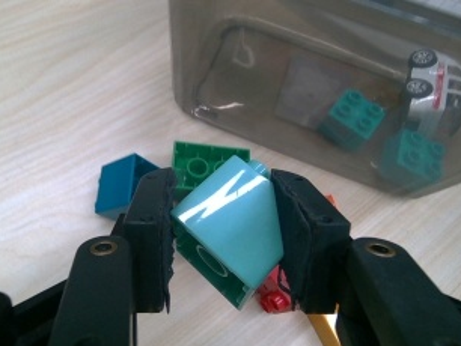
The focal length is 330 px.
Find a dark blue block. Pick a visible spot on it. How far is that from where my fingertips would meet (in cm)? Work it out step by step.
Where the fingertips would meet: pixel (222, 202), depth ≈ 11.4 cm
Dark blue block: pixel (121, 182), depth ≈ 18.7 cm
Ahead = object depth - fingertip depth = 18.7 - 11.4 = 7.3 cm
Right of the fingertips ≈ -5.1 cm
Down from the fingertips ≈ -0.6 cm
Straight-line distance = √(ahead² + right² + down²) = √(7.3² + (-5.1)² + (-0.6)²) = 8.9 cm
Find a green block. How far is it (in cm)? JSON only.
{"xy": [199, 160], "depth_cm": 20.2}
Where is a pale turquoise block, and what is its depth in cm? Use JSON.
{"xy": [229, 226], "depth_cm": 9.6}
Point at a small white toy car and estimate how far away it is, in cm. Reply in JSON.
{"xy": [440, 80], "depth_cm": 13.3}
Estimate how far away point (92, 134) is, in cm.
22.8
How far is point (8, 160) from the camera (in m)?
0.21
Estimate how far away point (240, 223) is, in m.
0.10
